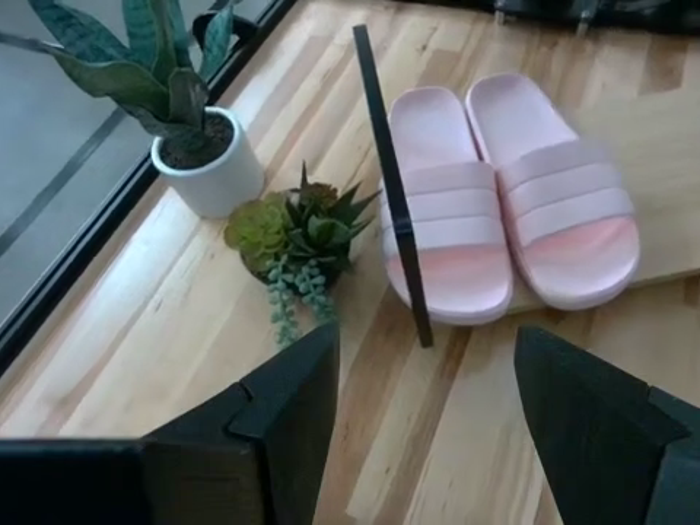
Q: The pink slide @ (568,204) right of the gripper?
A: Yep
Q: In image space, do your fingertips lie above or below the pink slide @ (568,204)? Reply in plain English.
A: In the picture, the fingertips are below the pink slide @ (568,204).
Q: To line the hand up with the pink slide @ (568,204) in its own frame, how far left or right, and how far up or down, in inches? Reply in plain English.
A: In gripper coordinates, pointing the fingers straight at the pink slide @ (568,204) calls for a shift of 4.8 inches to the right and 0.9 inches down.
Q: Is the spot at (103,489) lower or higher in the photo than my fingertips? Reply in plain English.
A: The spot at (103,489) is lower in the photo.
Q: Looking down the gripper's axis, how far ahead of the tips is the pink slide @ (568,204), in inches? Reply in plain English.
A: The axial distance from the jaws to the pink slide @ (568,204) is 10.3 inches.
